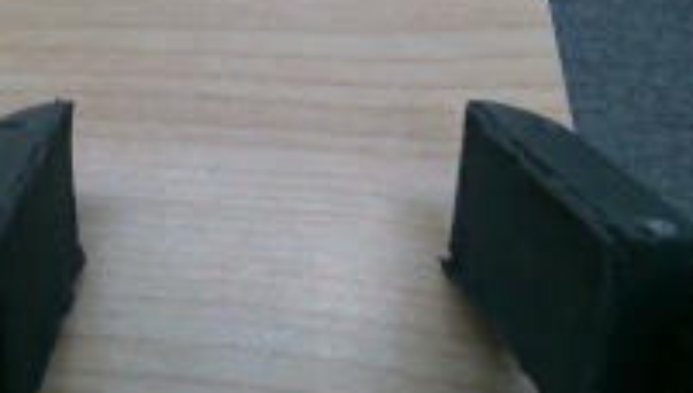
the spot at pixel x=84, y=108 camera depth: 0.113 m
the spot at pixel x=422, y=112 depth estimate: 0.122 m
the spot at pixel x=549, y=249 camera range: 0.078 m
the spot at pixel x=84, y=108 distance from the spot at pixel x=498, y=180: 0.065 m
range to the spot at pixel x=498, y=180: 0.086 m
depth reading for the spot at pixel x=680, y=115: 0.891 m
